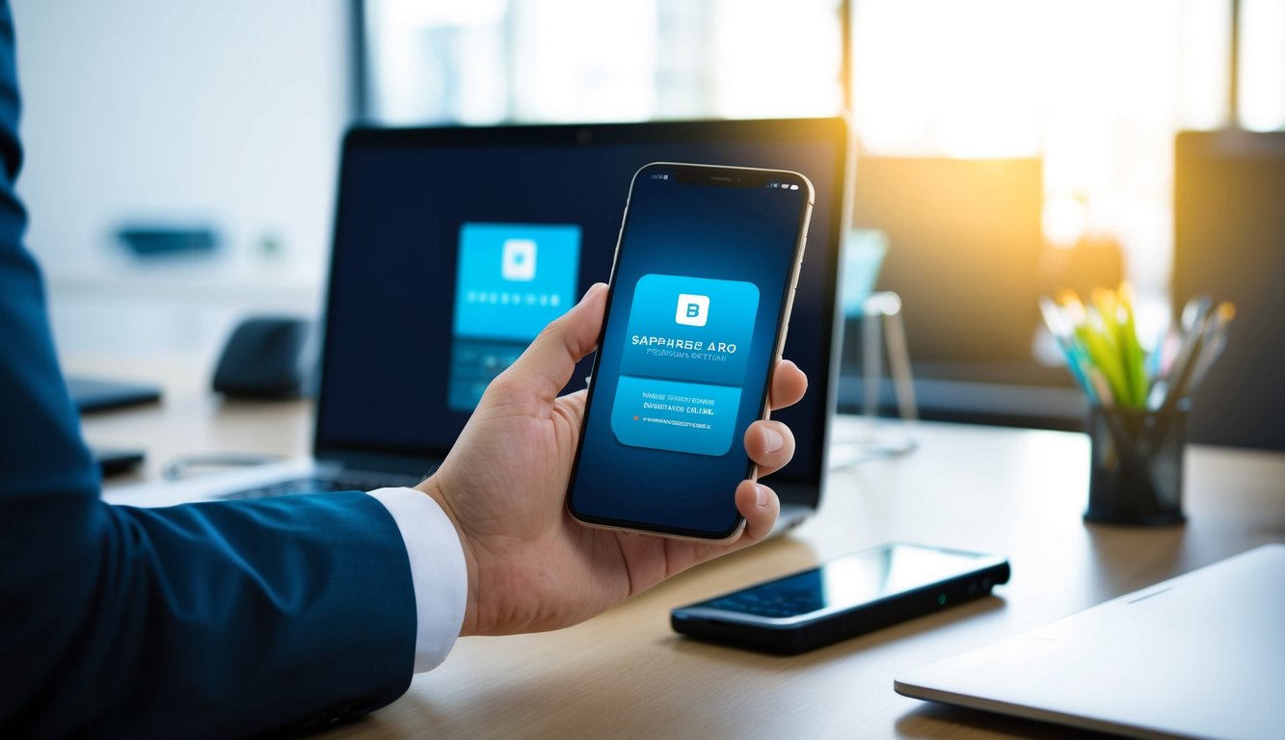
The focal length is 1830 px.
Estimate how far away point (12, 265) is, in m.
0.559
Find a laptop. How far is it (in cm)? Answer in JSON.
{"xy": [494, 299], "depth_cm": 96.1}
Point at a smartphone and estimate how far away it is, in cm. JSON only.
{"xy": [687, 346], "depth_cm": 68.8}
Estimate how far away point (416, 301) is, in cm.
99.9
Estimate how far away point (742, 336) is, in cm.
68.4
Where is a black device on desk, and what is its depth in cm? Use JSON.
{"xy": [842, 597], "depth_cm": 73.4}
